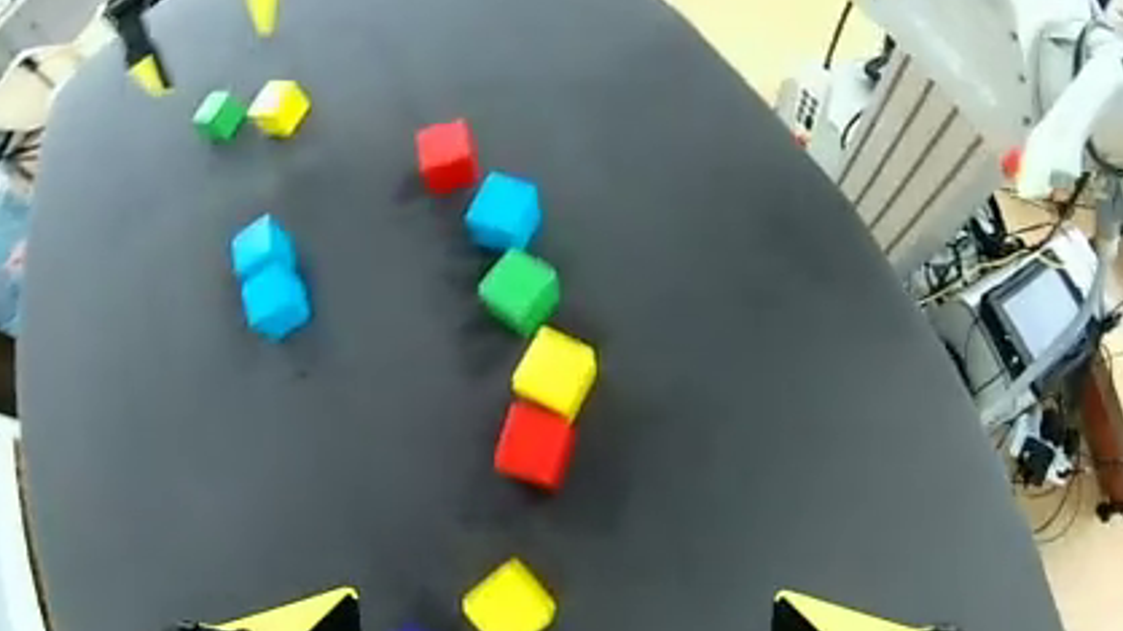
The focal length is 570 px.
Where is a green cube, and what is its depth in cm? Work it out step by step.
Pixel: (522, 285)
Endpoints: (499, 320), (543, 262)
Span in pixels = sqrt((543 - 499)^2 + (320 - 262)^2) = 73 px
Physical span: about 3.8 cm
Distance from the camera = focal length * physical span / span in pixels = 570 * 3.8 / 73 = 29.7 cm
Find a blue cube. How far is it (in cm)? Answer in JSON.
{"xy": [503, 218], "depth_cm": 29.9}
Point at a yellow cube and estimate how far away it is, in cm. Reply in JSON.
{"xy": [511, 608], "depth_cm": 25.1}
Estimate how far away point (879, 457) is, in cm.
27.5
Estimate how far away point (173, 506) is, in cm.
31.0
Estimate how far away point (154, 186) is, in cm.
38.5
